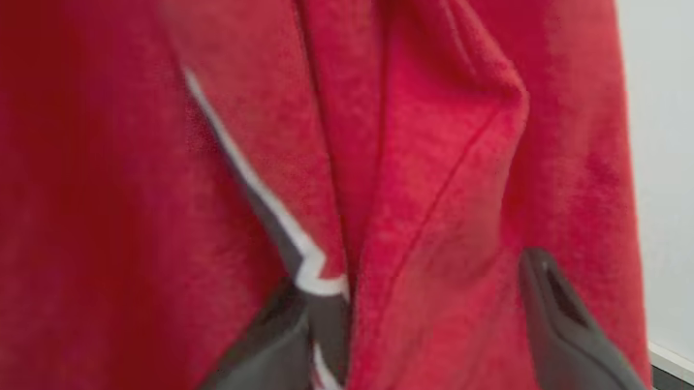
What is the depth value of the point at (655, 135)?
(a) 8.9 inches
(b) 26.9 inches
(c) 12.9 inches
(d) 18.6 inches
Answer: d
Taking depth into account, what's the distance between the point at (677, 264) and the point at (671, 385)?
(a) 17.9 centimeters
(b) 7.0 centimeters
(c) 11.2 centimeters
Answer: a
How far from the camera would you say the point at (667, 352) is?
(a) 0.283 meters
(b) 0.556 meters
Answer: b
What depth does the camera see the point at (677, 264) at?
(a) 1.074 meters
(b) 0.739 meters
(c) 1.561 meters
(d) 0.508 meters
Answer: d
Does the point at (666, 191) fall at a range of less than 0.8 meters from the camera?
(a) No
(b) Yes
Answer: b
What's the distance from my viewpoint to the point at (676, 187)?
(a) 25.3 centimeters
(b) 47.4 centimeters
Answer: b
